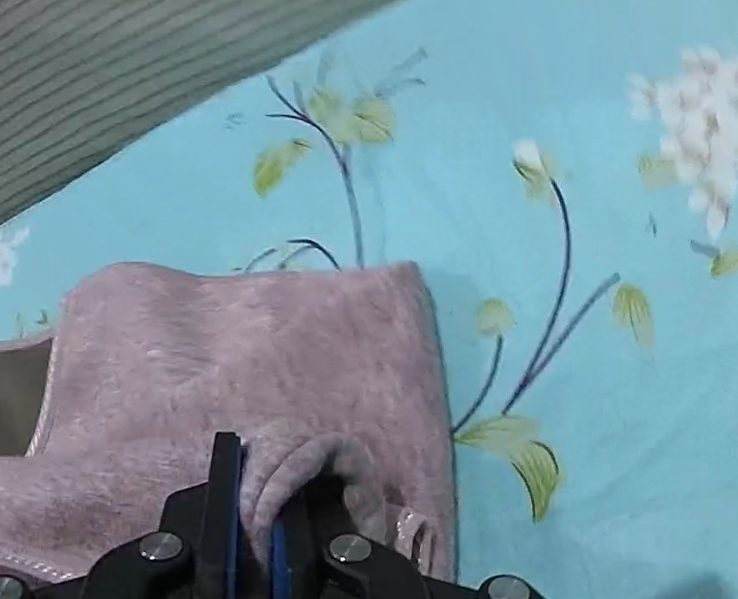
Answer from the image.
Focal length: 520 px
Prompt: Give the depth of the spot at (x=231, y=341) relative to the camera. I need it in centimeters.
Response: The camera is 15.0 centimeters from the spot at (x=231, y=341).

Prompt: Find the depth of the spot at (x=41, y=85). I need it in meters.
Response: Approximately 0.208 meters.

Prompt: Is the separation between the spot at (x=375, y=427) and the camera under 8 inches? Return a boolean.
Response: True

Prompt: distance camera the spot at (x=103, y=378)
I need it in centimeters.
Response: 14.2 centimeters or so.

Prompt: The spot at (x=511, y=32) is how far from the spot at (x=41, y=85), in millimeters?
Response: Somewhere around 227 millimeters.

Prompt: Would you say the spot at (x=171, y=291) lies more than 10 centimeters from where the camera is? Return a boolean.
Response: True

